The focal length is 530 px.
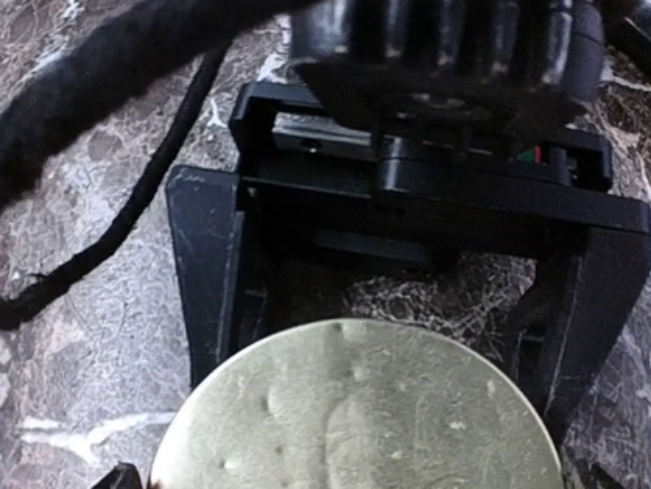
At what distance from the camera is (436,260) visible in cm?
16.7

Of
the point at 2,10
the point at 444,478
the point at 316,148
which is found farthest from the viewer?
the point at 2,10

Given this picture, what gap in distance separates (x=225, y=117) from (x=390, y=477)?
0.17m

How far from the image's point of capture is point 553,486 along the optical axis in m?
0.09

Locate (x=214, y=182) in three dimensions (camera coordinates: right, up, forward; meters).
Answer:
(-0.026, 0.014, 0.124)

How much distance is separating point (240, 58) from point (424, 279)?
0.447 feet

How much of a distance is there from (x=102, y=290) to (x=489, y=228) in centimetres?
13.7

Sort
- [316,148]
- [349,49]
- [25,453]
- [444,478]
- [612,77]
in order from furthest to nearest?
[612,77]
[25,453]
[316,148]
[444,478]
[349,49]

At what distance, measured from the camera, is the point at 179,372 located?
17.1cm

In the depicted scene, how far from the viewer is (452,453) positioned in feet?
0.31

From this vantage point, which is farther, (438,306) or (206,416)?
(438,306)

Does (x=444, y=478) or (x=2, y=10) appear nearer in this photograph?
(x=444, y=478)

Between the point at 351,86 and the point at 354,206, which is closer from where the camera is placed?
the point at 351,86

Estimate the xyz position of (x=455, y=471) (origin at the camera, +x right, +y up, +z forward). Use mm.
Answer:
(24, -43, 93)

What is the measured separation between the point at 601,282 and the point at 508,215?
0.03m

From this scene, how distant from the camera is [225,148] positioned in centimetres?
21.3

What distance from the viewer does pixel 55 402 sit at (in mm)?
165

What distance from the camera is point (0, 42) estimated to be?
25.6 centimetres

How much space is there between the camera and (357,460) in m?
0.10

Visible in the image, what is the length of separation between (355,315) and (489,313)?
4.6 cm

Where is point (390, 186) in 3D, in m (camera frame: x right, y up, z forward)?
(0.015, 0.013, 0.119)

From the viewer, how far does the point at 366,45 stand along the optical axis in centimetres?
6.1
